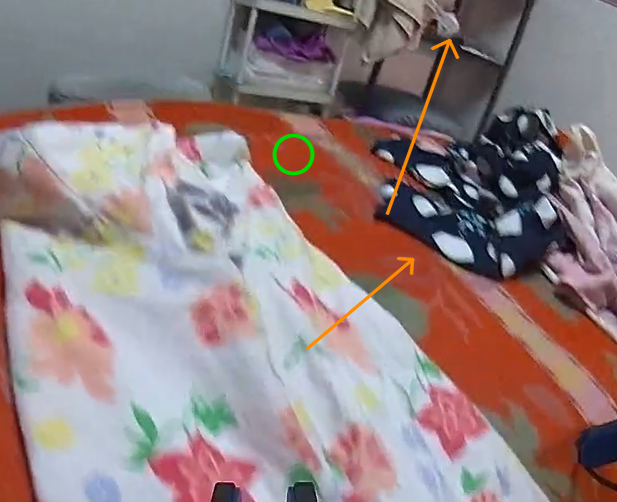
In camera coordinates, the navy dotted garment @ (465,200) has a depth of 0.624 m.
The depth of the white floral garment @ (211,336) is 0.276 m.
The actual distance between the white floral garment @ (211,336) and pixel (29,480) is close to 0.131 m.
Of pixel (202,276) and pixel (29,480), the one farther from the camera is pixel (202,276).
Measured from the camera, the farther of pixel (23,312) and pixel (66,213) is pixel (66,213).
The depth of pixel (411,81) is 1.811 m.
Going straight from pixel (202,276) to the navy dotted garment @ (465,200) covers 0.426 m.
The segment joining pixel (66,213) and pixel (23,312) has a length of 0.089 m.
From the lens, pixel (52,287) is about 0.265 m away.
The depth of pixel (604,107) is 1.259 m.
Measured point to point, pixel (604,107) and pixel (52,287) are 1.522 m apart.
